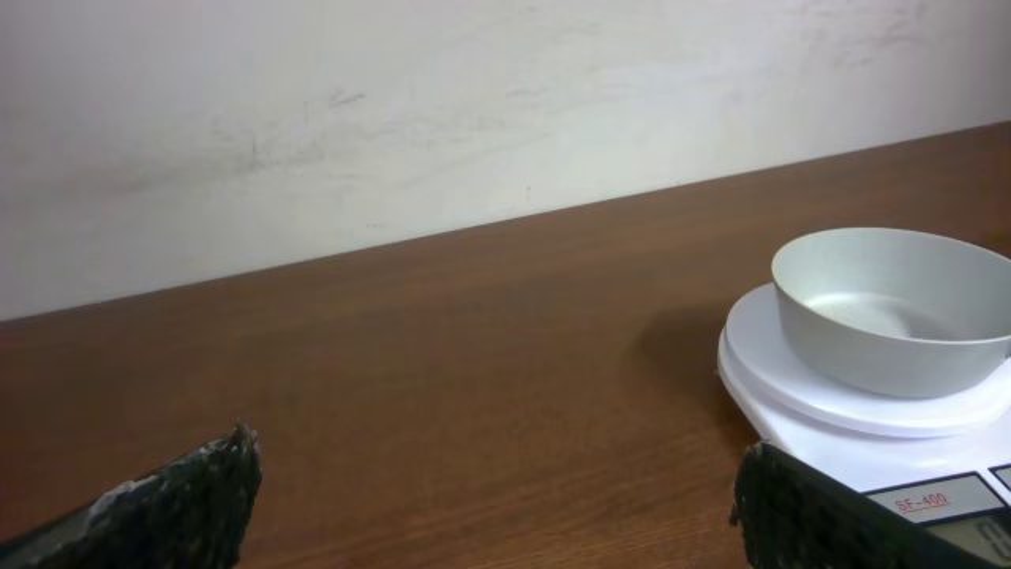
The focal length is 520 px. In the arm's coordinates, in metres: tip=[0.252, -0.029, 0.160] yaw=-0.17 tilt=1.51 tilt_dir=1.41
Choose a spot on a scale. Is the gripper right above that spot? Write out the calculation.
Scale: at (918, 451)
Going straight down, the gripper lands: below the picture
Error right in the picture ≈ 0.184 m
Error up in the picture ≈ 0.113 m
Picture right, in the arm's axes = (cos(yaw), sin(yaw)) = (cos(-0.17), sin(-0.17)) = (0.986, -0.169)
Picture up, in the arm's axes = (-sin(yaw), cos(yaw)) = (0.169, 0.986)
Move = error right × picture right + error up × picture up = 0.184 × (0.986, -0.169) + 0.113 × (0.169, 0.986) = (0.201, 0.080) m
Goal = tip + move = (0.252, -0.029) + (0.201, 0.080) = (0.453, 0.051) m
Length of the move = √(0.201² + 0.080²) = 0.216 m
Lined up (within 0.02 m)? 0.216 ≥ 0.02, so no
